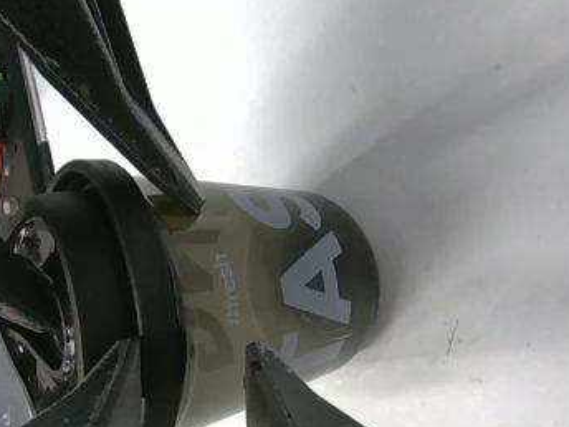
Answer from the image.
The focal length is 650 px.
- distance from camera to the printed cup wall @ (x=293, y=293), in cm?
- 18.8 cm
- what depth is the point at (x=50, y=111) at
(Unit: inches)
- 16.5 in
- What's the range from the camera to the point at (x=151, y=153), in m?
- 0.154 m
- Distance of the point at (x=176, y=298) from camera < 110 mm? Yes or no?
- no
